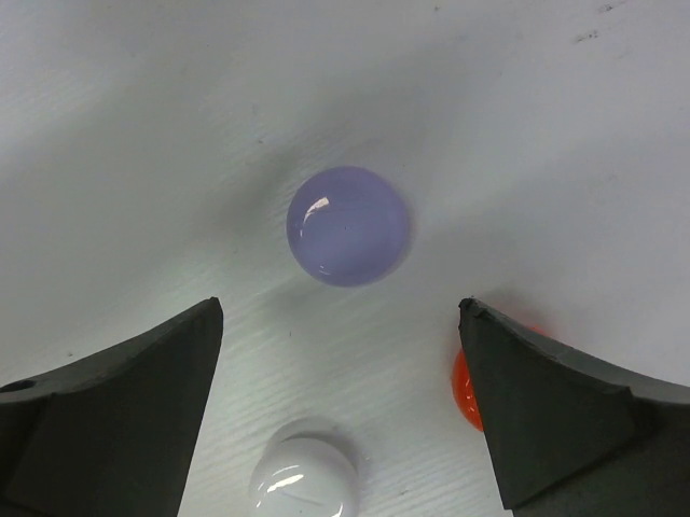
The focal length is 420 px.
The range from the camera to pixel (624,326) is 183 mm.
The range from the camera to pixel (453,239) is 183 mm.
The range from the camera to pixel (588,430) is 72 mm.
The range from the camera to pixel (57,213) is 189 mm.
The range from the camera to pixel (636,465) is 62 mm.
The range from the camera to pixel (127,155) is 185 mm.
